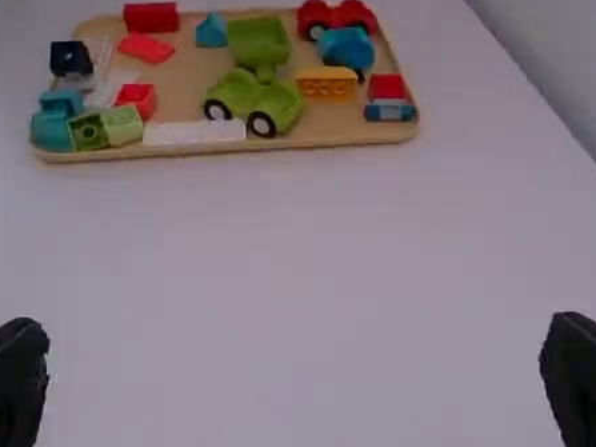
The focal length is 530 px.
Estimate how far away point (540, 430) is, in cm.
31.1
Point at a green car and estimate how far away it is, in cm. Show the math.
Position in the image: (272, 107)
Opposite edges: (211, 88), (298, 117)
Size in the image = √((298 - 211)² + (117 - 88)²) = 92 px
Physical size ≈ 9.2 cm
Distance = focal length × physical size / size in the image = 530 × 9.2 / 92 = 53.0 cm
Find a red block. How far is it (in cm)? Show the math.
Position in the image: (146, 18)
Opposite edges: (124, 18), (179, 18)
Size in the image = 179 - 124 = 55 px
Physical size ≈ 6.6 cm
Distance = focal length × physical size / size in the image = 530 × 6.6 / 55 = 63.6 cm
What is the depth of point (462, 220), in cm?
43.4
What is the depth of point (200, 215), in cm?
43.5
